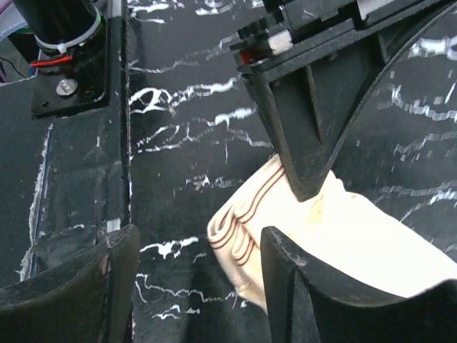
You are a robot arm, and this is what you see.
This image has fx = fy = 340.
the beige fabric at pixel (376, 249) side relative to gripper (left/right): right
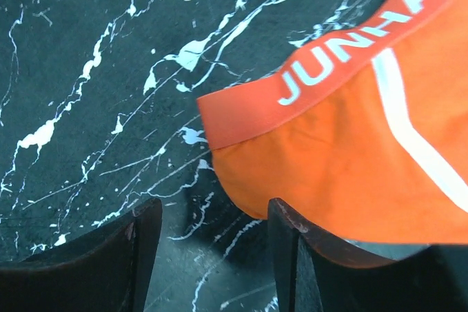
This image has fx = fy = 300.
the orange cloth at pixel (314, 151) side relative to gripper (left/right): right
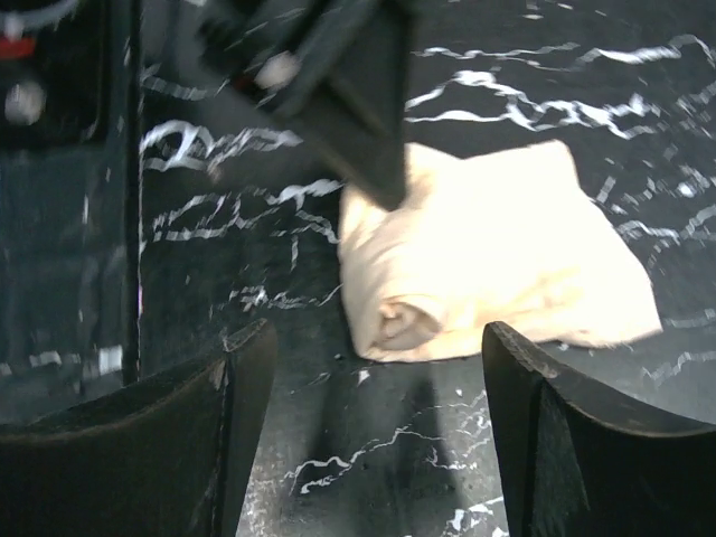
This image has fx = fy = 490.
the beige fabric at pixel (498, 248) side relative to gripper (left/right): right
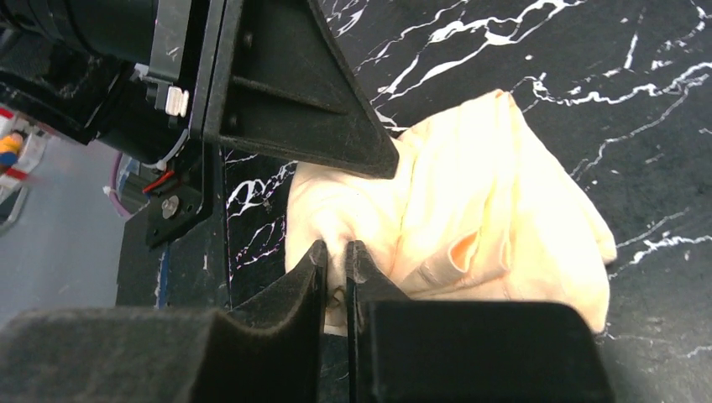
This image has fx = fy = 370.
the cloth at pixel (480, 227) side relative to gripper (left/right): right
